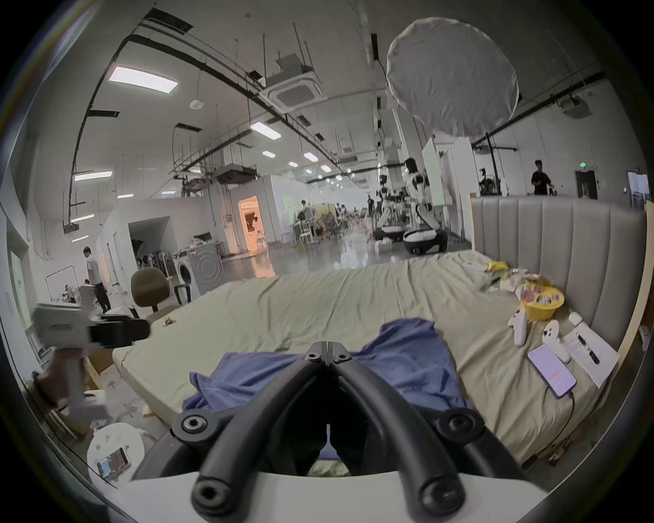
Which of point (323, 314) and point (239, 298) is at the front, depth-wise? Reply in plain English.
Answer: Looking at point (323, 314) and point (239, 298), the camera sits closer to point (323, 314).
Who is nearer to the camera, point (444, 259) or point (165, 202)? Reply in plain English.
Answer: When point (444, 259) and point (165, 202) are compared by distance to the camera, the closer is point (444, 259).
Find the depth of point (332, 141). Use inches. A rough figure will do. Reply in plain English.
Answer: The z-distance from the camera to point (332, 141) is 294 inches.
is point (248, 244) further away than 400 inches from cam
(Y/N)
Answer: N
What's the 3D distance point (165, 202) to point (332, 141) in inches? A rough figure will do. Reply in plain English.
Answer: Point (165, 202) and point (332, 141) sit about 291 inches from each other.
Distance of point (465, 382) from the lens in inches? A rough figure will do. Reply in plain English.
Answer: Looking through the camera, point (465, 382) is about 11 inches away.
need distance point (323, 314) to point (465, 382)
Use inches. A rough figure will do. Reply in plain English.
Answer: The 3D distance between point (323, 314) and point (465, 382) comes to 21 inches.
